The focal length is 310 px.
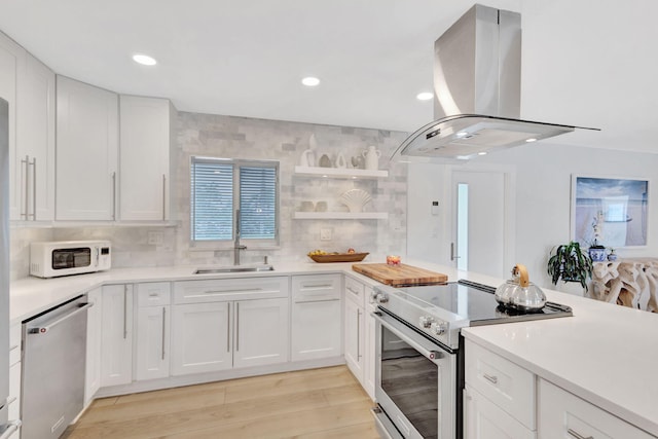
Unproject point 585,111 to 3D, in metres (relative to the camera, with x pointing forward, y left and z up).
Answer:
(2.89, -2.36, 0.99)

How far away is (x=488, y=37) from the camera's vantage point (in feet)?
4.85

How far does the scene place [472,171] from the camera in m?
3.79

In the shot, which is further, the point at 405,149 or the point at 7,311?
the point at 405,149

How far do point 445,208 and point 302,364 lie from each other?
2304 mm

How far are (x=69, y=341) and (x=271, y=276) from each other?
1.33m

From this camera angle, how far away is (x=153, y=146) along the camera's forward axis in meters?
2.61

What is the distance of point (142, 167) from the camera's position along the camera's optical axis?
2.59 metres

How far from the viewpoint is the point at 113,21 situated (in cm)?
161

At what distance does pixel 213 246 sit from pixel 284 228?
0.71m

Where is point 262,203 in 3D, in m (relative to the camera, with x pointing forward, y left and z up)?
(3.21, 0.68, 0.17)

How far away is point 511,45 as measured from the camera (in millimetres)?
1517

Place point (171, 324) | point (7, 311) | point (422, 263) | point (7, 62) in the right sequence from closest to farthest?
1. point (7, 311)
2. point (7, 62)
3. point (171, 324)
4. point (422, 263)

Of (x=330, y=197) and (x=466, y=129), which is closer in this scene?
(x=466, y=129)

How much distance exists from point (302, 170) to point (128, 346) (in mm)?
2017

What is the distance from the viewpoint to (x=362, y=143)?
350cm

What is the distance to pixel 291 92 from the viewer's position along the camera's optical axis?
8.25 feet

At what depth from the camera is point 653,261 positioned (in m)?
4.11

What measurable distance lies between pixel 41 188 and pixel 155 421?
1.70 metres

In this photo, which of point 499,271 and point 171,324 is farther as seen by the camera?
point 499,271

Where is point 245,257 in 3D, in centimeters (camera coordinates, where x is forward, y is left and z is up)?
(313, 83, -38)

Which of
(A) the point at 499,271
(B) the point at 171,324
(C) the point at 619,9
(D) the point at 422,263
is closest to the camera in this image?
(C) the point at 619,9

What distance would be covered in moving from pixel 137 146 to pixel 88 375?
67.6 inches
